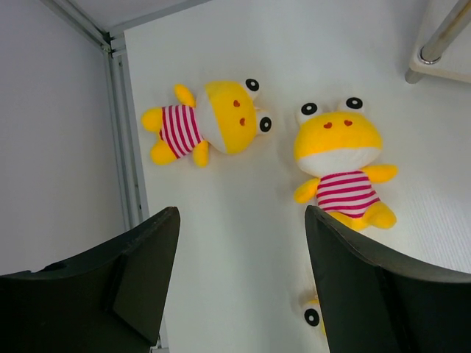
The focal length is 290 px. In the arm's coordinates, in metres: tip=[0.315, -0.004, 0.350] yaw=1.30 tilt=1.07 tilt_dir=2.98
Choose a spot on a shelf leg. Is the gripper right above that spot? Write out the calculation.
Shelf leg: at (441, 40)
Spot straight below the gripper: (284, 226)
Gap right in the image ≈ 0.210 m
Gap up in the image ≈ 0.223 m
Image right, in the arm's axes = (cos(yaw), sin(yaw)) = (cos(1.30), sin(1.30)) = (0.267, 0.964)
Image up, in the arm's axes = (-sin(yaw), cos(yaw)) = (-0.964, 0.267)
Move = gap right * image right + gap up * image up = 0.210 * (0.267, 0.964) + 0.223 * (-0.964, 0.267) = (-0.159, 0.262) m
Target = tip + move = (0.315, -0.004) + (-0.159, 0.262) = (0.156, 0.258) m
Length of the move = sqrt((-0.159)^2 + 0.262^2) = 0.306 m
Lined up (within 0.02 m)? 0.306 >= 0.02, so no
